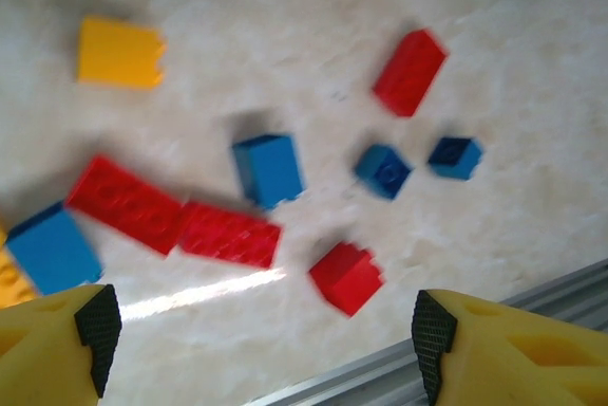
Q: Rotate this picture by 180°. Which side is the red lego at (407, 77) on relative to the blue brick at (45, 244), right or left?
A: left
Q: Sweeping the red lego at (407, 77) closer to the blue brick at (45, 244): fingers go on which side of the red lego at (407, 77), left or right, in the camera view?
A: right
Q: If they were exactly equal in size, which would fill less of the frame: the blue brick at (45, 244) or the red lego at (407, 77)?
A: the red lego
